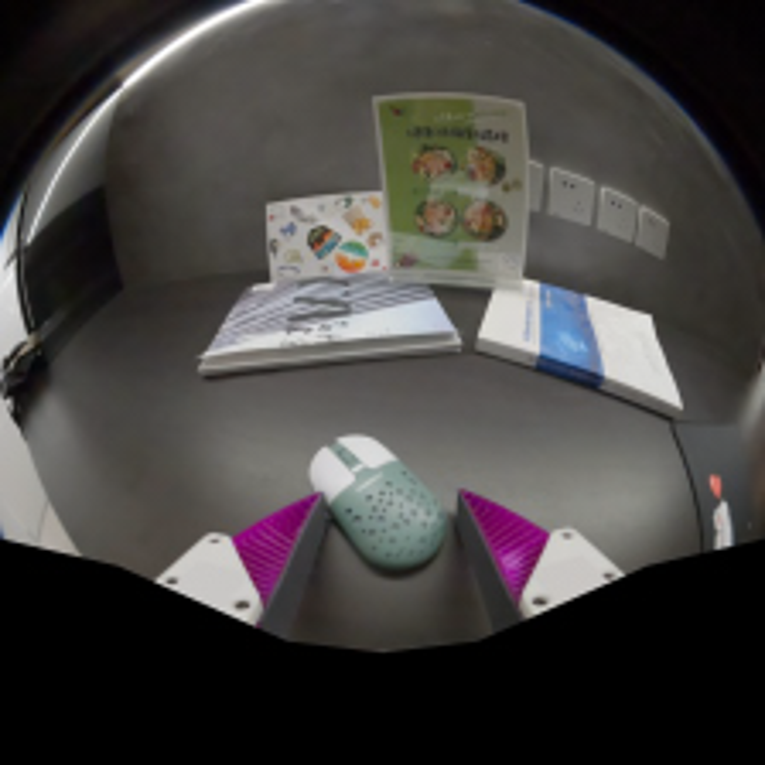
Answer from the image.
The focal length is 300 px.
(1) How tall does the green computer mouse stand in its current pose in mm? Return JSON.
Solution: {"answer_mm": 34}
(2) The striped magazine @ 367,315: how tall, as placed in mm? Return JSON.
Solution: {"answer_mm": 24}
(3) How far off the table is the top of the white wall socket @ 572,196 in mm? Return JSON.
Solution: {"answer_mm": 232}
